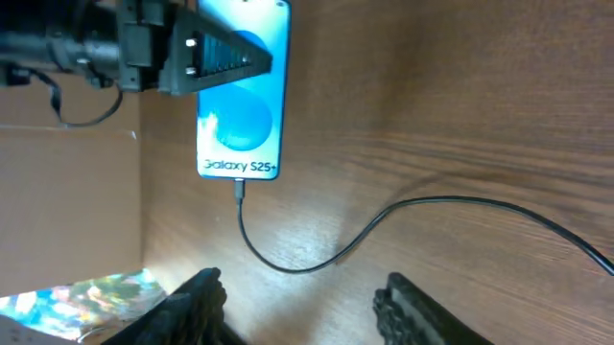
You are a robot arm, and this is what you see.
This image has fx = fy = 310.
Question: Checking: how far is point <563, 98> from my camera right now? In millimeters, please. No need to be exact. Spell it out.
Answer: one hundred ninety-five millimetres

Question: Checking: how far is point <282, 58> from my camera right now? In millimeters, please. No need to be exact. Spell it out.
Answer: two hundred forty millimetres

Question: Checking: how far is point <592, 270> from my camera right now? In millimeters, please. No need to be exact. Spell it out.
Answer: one hundred eighty-eight millimetres

